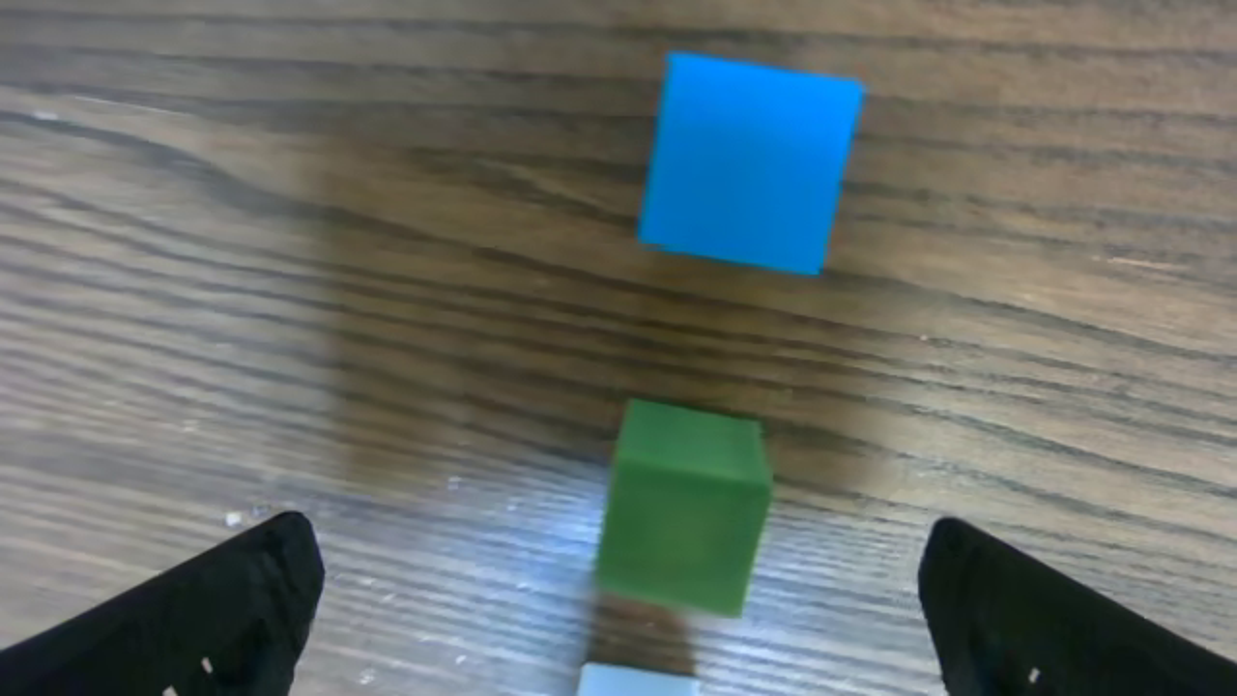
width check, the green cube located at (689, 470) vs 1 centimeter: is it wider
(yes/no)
yes
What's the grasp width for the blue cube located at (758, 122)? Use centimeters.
about 2.5 centimeters
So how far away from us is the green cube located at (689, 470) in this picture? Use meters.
about 0.099 meters
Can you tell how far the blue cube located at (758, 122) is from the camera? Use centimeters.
about 8.5 centimeters
